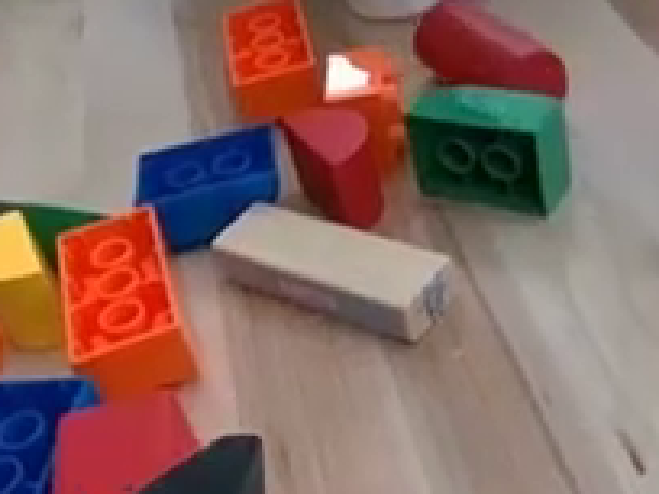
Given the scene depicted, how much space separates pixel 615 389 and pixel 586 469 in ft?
0.090

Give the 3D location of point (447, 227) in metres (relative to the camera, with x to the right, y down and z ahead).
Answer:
(0.038, -0.006, 0.335)

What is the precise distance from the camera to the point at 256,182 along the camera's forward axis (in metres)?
0.342

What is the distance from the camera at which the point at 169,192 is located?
0.354 metres

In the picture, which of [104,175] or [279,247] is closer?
[279,247]

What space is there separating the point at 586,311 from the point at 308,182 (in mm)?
107

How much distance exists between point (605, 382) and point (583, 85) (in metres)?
0.147

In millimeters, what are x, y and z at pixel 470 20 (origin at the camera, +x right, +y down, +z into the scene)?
(49, -78, 367)

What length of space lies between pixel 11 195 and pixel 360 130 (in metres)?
0.154

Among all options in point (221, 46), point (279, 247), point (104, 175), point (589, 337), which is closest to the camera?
point (589, 337)

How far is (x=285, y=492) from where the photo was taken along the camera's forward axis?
266 mm

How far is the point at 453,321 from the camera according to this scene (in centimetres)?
30.1

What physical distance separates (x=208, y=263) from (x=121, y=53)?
17.8cm

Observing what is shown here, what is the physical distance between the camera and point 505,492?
250 mm

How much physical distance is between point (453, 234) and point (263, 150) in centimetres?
7.6

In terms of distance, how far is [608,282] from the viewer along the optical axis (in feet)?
0.976

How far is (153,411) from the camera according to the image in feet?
0.846

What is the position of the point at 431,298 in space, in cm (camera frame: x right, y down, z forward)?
(2.9, 1.5, 29.7)

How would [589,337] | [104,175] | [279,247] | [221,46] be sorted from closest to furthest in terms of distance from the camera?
[589,337], [279,247], [104,175], [221,46]

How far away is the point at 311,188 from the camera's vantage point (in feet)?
1.153

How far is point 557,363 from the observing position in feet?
0.914

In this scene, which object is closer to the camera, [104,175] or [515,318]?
[515,318]
